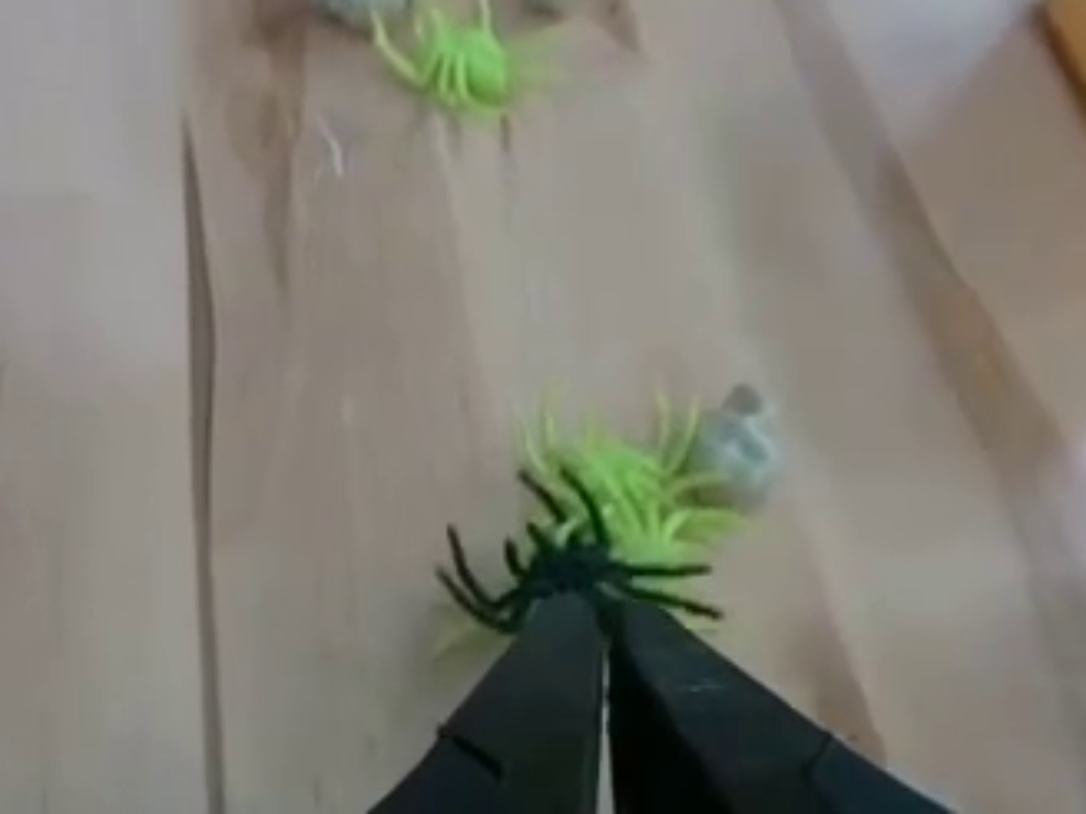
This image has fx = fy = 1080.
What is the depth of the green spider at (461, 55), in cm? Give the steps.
True size ≈ 2.1 cm
Edges: (401, 77), (501, 42)
Apparent size = √((501 − 401)² + (77 − 42)²) = 106 px
Depth = focal length × true size / apparent size = 1080 × 2.1 / 106 = 21.4 cm
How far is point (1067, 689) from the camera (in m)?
0.15
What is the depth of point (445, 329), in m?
0.17
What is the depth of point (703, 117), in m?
0.20
